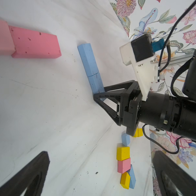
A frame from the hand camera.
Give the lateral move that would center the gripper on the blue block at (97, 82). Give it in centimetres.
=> left 1.0 centimetres
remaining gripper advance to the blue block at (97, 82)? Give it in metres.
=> 0.161 metres
